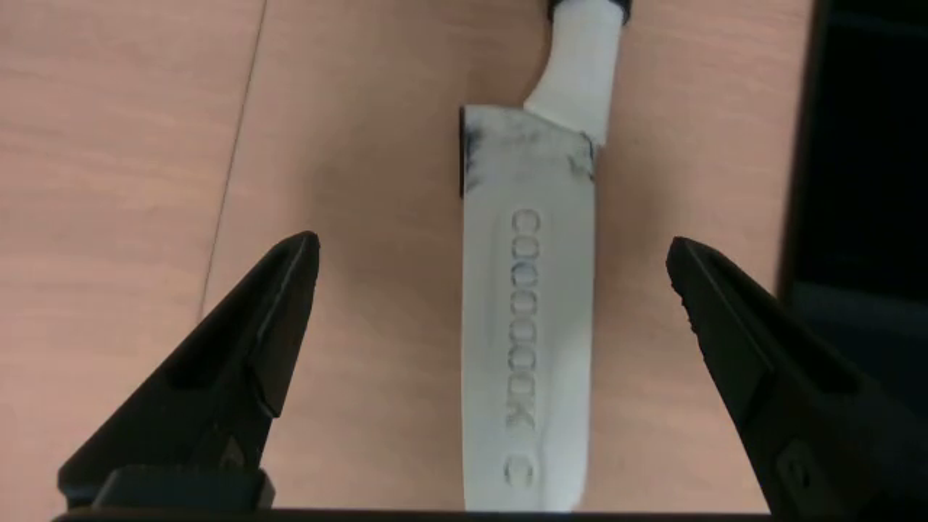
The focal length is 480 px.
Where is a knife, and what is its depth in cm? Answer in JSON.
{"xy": [529, 145], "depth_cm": 16.3}
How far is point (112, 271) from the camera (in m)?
0.173
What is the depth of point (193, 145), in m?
0.180
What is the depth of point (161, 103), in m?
0.182
